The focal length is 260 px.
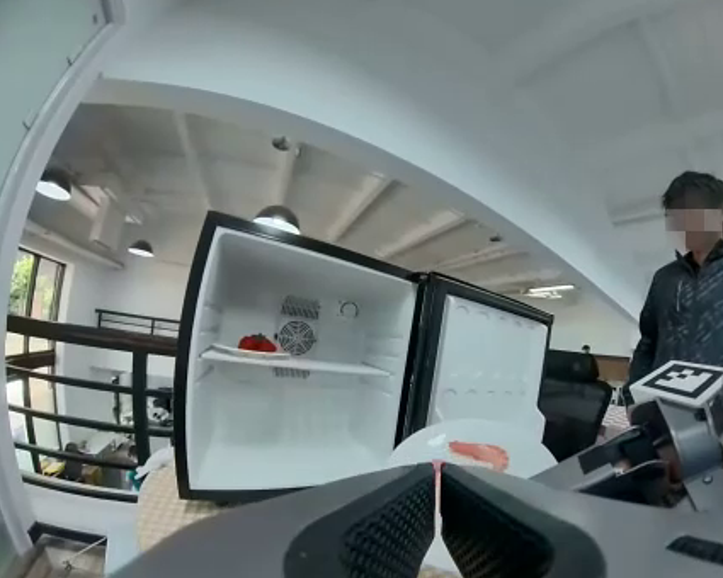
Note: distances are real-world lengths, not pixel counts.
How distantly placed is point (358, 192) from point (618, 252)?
4.28 m

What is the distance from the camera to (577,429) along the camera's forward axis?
90.7 cm

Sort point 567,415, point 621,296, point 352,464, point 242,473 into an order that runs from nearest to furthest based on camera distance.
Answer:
point 242,473 < point 352,464 < point 567,415 < point 621,296

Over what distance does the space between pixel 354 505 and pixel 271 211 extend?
308.3 cm

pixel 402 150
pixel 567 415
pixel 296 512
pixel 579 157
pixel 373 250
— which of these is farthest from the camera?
pixel 373 250

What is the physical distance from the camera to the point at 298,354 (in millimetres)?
622

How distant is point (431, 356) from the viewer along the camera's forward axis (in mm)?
469

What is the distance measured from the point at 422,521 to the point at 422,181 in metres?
1.82

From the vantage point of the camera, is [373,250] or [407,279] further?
[373,250]

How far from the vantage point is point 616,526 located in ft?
0.08

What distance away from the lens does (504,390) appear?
51.0 cm

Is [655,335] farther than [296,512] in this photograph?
Yes

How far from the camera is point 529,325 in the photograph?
21.89 inches

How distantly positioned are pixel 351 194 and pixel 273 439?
4.17 m

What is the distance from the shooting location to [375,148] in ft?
4.83

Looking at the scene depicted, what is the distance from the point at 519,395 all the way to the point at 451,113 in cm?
202.1

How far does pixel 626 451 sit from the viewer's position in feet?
0.28

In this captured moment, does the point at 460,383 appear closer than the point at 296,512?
No

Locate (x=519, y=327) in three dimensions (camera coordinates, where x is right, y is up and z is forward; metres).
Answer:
(0.386, -0.086, 0.546)

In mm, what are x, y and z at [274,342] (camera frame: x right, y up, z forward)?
(-208, -121, 613)

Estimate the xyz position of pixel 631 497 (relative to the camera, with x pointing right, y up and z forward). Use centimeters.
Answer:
(16.4, -13.0, 6.8)

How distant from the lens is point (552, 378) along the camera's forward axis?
122.3 cm

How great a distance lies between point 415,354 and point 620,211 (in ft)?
14.23
